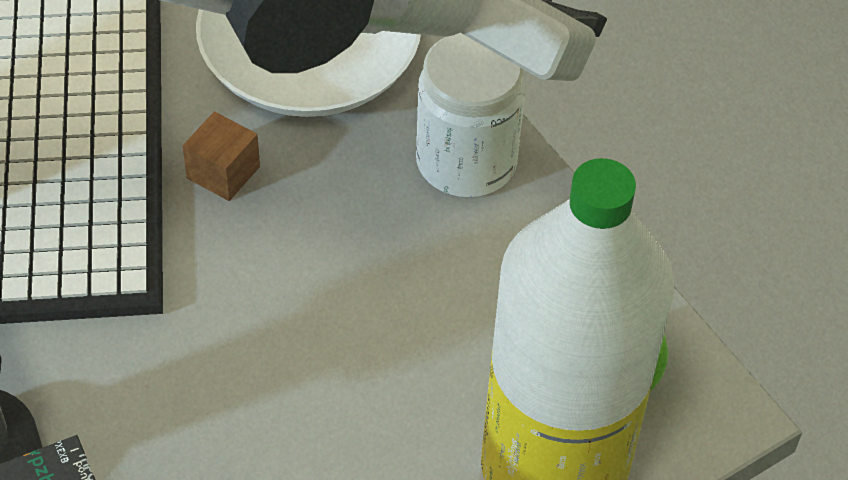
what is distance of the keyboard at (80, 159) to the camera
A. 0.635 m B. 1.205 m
B
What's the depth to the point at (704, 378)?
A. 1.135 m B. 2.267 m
A
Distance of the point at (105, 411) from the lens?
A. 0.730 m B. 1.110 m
B
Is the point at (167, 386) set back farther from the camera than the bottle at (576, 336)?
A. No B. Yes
B
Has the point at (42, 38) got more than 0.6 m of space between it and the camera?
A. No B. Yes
B
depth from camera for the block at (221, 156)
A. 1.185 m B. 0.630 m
A
